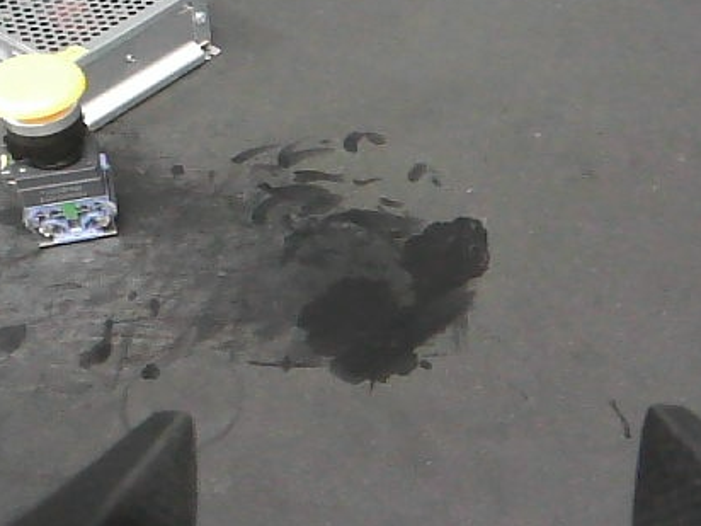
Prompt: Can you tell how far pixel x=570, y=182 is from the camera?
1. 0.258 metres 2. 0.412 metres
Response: 2. 0.412 metres

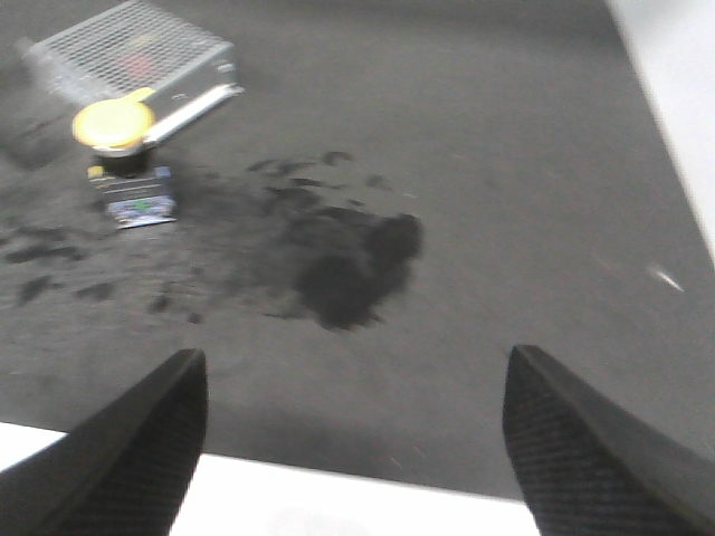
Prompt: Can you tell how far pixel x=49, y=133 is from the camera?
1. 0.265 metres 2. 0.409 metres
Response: 2. 0.409 metres

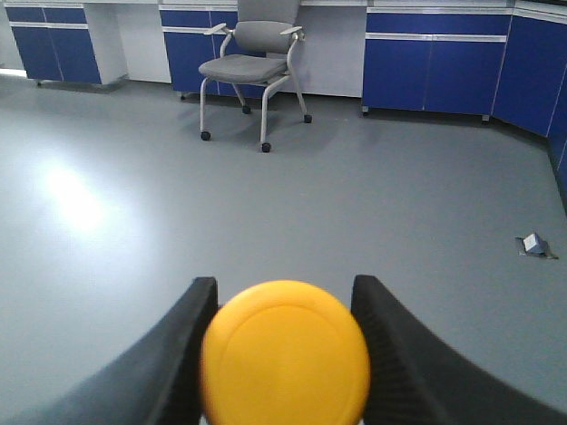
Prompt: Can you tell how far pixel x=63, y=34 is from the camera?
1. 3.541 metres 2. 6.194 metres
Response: 1. 3.541 metres

